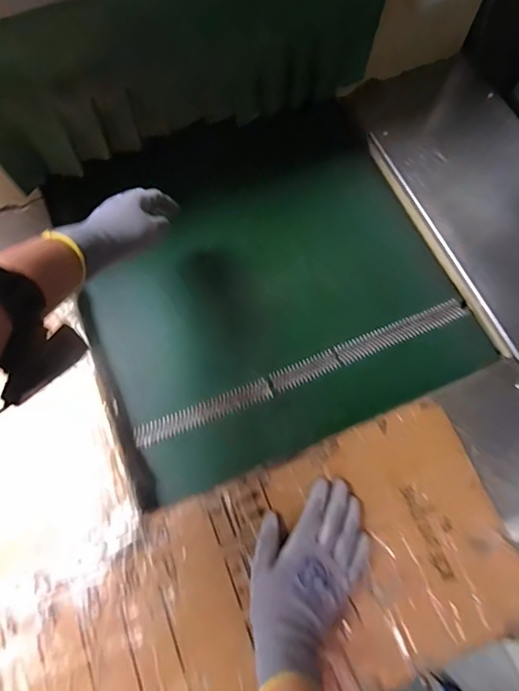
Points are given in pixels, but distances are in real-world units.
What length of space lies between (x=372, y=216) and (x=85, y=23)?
1.530ft

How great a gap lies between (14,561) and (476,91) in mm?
941

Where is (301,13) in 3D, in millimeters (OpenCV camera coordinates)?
(56, -446, 597)

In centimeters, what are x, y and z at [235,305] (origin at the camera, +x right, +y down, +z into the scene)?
(-3.7, -6.2, 70.6)

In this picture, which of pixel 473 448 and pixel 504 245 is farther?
pixel 504 245

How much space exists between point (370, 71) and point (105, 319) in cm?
57.2

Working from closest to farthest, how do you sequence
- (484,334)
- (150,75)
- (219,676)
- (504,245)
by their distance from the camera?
(219,676) < (150,75) < (484,334) < (504,245)

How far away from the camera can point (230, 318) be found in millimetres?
703

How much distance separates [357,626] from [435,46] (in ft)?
2.713

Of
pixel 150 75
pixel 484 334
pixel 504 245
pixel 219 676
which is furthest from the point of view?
pixel 504 245

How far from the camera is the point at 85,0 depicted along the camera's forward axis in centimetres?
44.6

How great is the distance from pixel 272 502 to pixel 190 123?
1.729ft

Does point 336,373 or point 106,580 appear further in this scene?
point 336,373

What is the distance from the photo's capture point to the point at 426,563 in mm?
543

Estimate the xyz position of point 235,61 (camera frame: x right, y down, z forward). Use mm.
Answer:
(-34, -389, 612)

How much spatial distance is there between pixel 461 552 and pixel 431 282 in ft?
1.161

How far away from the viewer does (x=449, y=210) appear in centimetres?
73.0

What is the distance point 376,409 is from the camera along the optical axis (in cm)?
61.0

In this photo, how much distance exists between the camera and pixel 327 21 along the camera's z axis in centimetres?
62.4

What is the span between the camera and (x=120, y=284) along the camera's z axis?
676 millimetres

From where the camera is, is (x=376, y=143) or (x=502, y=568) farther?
(x=376, y=143)

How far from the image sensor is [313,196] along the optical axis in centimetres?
72.4

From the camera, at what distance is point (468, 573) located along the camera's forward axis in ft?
1.761
